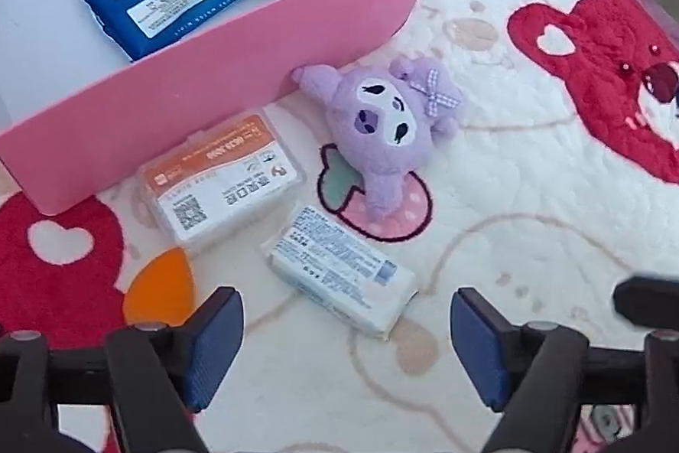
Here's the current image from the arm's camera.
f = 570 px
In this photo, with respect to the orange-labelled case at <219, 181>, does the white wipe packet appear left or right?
Right.
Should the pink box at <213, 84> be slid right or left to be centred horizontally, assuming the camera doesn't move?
Right.
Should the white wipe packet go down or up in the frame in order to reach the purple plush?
Up.
